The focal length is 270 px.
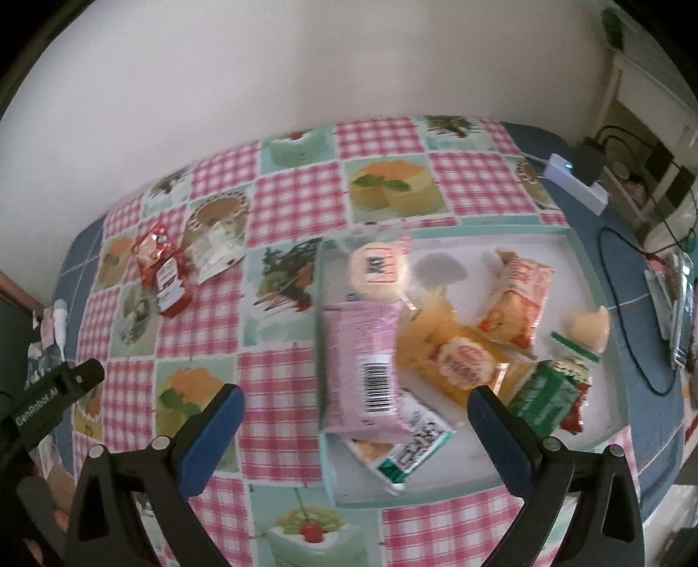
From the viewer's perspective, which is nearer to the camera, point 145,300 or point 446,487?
point 446,487

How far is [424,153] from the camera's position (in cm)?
32.3

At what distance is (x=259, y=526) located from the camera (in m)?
0.171

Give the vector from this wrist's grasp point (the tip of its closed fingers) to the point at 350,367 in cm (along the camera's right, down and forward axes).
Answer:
(-0.3, 0.3, 4.2)

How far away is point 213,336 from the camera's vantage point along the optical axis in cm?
25.5

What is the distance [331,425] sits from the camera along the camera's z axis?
0.170 metres

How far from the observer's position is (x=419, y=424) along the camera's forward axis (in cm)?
17.5

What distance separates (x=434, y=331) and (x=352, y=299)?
0.067 metres

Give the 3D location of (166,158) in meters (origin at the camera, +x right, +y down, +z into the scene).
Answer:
(-0.363, -0.290, 0.367)

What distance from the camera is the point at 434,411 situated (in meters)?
0.182

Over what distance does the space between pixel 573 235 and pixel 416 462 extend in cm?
28.9

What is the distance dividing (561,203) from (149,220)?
2.148 ft

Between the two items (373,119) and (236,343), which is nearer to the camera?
(236,343)

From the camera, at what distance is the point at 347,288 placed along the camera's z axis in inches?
8.45

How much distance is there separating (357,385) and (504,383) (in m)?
0.113

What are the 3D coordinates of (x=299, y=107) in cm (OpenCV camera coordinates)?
(-8.9, -32.6, 34.3)

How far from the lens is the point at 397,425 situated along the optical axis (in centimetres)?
15.7

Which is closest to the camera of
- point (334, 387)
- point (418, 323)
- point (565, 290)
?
point (334, 387)

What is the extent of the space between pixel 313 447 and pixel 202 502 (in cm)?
14.1

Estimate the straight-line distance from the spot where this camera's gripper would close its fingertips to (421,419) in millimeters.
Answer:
81

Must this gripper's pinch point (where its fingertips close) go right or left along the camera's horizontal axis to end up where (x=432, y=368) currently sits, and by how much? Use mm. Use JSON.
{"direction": "right", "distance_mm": 55}

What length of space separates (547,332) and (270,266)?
0.296m

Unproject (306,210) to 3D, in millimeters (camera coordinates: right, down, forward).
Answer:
(-56, -117, 306)

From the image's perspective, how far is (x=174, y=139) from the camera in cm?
33.8

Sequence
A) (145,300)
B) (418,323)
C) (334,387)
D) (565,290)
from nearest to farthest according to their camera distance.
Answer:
1. (334,387)
2. (418,323)
3. (565,290)
4. (145,300)

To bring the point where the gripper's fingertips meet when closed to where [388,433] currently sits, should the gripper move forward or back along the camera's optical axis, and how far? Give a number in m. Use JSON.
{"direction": "forward", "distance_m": 0.031}

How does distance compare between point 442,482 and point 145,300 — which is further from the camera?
point 145,300
